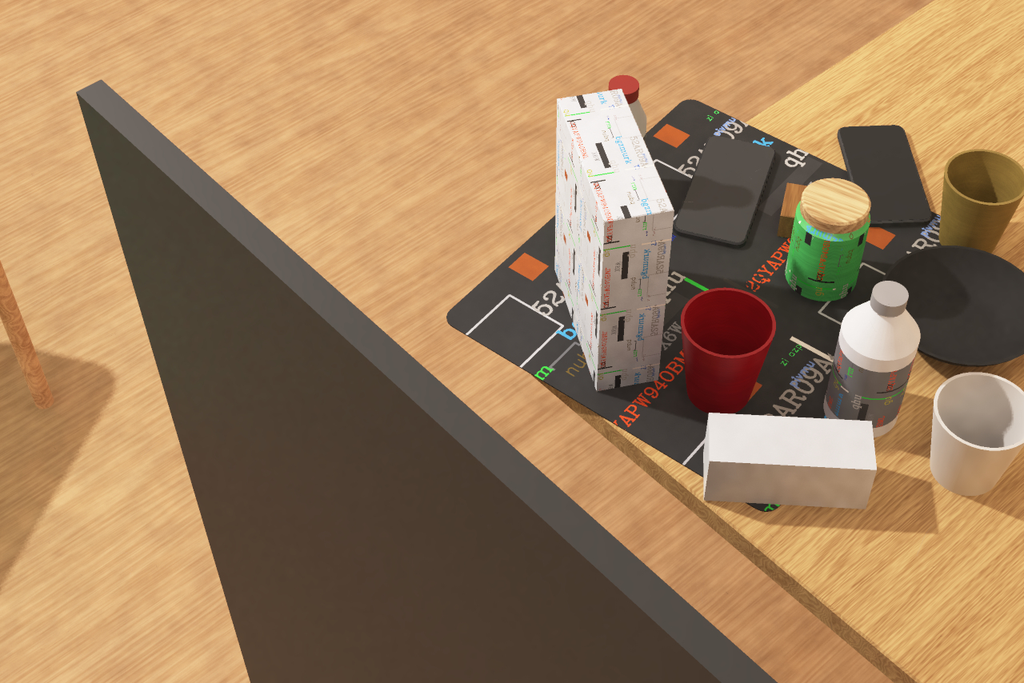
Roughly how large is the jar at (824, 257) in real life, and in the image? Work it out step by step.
Actual size ≈ 12.0 cm
Edges: (816, 300), (840, 179)
Size in the image = √((840 - 816)² + (300 - 179)²) = 123 px
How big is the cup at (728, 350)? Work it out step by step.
Actual size ≈ 11.4 cm
Edges: (728, 288), (728, 413)
Size in the image = 413 - 288 = 125 px
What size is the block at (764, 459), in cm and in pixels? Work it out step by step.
Actual size ≈ 14.6 cm
Edges: (703, 456), (876, 465)
Size in the image = √((876 - 703)² + (465 - 456)²) = 173 px
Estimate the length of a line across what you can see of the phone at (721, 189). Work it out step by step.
Actual size ≈ 7.6 cm
Edges: (691, 179), (759, 203)
Size in the image = √((759 - 691)² + (203 - 179)²) = 72 px
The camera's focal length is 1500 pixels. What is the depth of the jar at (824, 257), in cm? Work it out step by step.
Distance = focal length · actual size / size in the image = 1500 · 12.0 / 123 = 146.3 cm
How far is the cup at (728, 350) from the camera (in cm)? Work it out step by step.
Distance = focal length · actual size / size in the image = 1500 · 11.4 / 125 = 136.8 cm
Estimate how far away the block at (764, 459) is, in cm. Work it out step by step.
Distance = focal length · actual size / size in the image = 1500 · 14.6 / 173 = 126.6 cm
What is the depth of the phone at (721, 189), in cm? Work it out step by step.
Distance = focal length · actual size / size in the image = 1500 · 7.6 / 72 = 158.3 cm
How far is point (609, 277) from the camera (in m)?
1.279
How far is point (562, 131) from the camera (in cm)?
133.5
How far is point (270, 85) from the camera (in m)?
2.780
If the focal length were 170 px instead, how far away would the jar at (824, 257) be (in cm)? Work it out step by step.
Distance = focal length · actual size / size in the image = 170 · 12.0 / 123 = 16.6 cm
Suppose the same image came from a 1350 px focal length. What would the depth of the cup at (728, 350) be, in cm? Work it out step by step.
Distance = focal length · actual size / size in the image = 1350 · 11.4 / 125 = 123.1 cm
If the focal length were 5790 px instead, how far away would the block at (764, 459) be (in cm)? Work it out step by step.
Distance = focal length · actual size / size in the image = 5790 · 14.6 / 173 = 488.6 cm
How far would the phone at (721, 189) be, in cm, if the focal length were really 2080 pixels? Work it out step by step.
Distance = focal length · actual size / size in the image = 2080 · 7.6 / 72 = 219.6 cm
